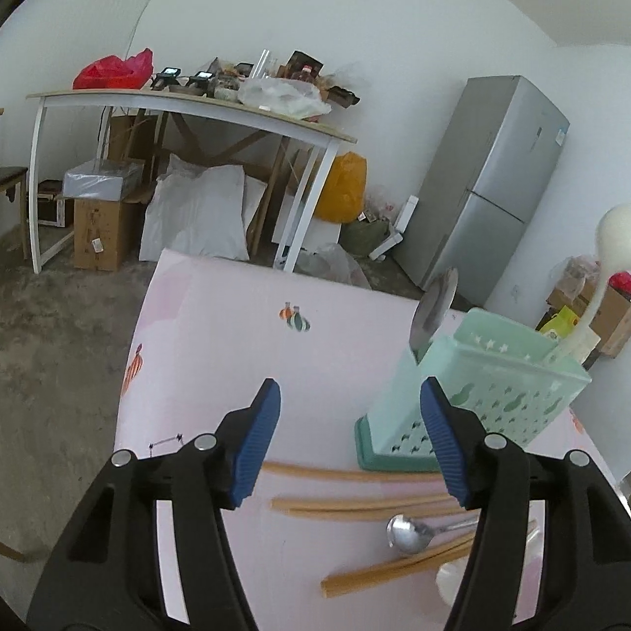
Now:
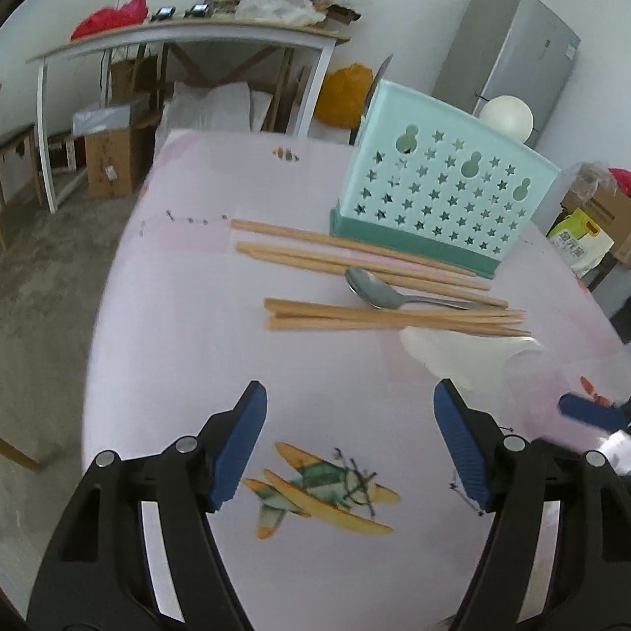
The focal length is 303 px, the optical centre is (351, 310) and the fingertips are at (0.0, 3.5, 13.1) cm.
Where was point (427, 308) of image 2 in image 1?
[455, 535]
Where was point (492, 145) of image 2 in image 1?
[538, 384]
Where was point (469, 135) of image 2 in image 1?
[519, 380]
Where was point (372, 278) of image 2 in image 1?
[409, 530]
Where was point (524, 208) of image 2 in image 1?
[548, 419]
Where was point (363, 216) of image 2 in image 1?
[397, 452]
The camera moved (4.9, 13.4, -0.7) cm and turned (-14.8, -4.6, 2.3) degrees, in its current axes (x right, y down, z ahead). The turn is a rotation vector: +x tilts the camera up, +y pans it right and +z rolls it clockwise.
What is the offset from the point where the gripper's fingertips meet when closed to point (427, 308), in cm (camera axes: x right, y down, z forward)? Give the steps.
In image 1: (455, 535)
Lens distortion: too large to triangulate
Depth by eye ≈ 23.4 cm
Right of the camera = (x − centre x) × depth ÷ focal length = (427 − 351) × 23.4 ÷ 303 = 5.9 cm
Down from the camera = (y − centre y) × depth ÷ focal length = (308 − 310) × 23.4 ÷ 303 = -0.2 cm
Offset = (right, down, depth) − fingertips = (5.9, -0.2, 23.4) − (0.0, 3.5, 13.1) = (5.9, -3.7, 10.3) cm
Would closing now pinch that exact spot? no
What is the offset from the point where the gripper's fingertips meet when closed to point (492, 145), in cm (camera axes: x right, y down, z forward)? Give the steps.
In image 1: (538, 384)
Lens distortion: too large to triangulate
Depth by eye ≈ 20.1 cm
Right of the camera ≈ 11.5 cm
Down from the camera ≈ -13.5 cm
Offset = (right, down, depth) − fingertips = (11.5, -13.5, 20.1) − (0.0, 3.5, 13.1) = (11.5, -17.0, 7.0) cm
Would closing now pinch that exact spot? no
